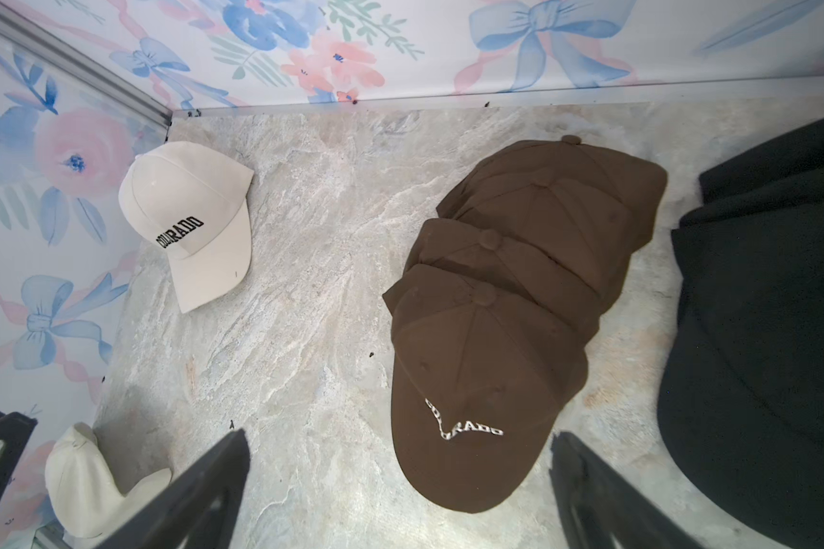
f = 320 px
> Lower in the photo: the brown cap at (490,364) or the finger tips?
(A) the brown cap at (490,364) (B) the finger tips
(B) the finger tips
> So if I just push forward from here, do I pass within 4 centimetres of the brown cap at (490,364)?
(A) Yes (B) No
(B) No
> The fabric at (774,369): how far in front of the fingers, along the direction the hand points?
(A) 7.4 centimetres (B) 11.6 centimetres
(B) 11.6 centimetres
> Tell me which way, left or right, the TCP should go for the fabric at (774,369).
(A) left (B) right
(B) right
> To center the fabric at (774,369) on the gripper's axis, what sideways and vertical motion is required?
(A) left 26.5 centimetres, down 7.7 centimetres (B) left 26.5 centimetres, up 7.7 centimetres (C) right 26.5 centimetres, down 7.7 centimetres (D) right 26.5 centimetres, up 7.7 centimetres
(C) right 26.5 centimetres, down 7.7 centimetres
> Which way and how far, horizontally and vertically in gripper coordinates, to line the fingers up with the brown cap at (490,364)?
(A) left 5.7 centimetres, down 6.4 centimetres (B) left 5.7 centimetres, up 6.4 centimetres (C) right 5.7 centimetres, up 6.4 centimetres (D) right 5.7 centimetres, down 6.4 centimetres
(D) right 5.7 centimetres, down 6.4 centimetres
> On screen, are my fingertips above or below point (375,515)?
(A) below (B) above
(B) above
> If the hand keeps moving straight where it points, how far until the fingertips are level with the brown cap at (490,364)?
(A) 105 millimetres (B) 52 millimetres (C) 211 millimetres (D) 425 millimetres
(A) 105 millimetres
